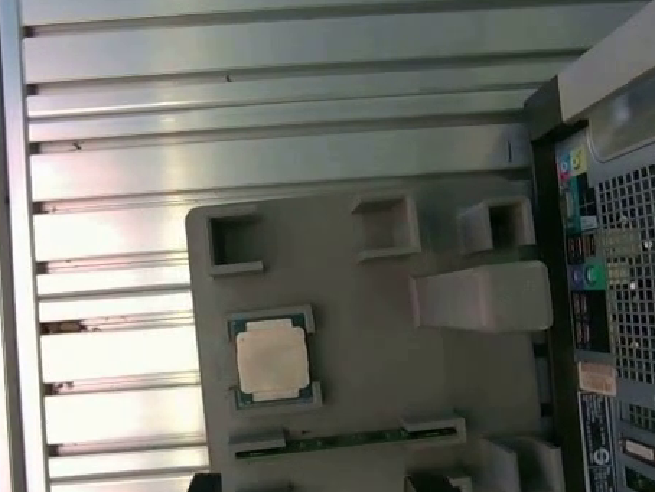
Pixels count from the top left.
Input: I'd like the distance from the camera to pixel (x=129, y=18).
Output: About 379 mm.
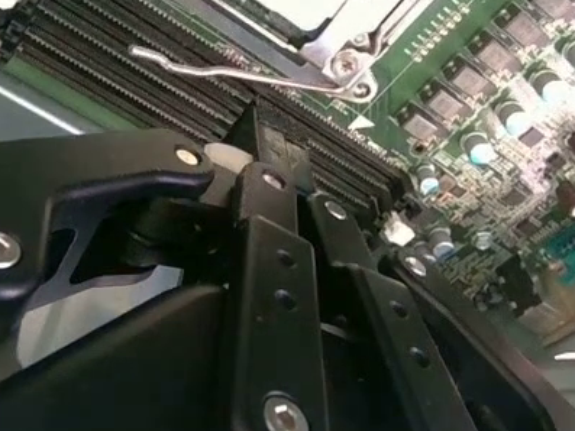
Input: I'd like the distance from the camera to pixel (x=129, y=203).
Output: About 105 mm.
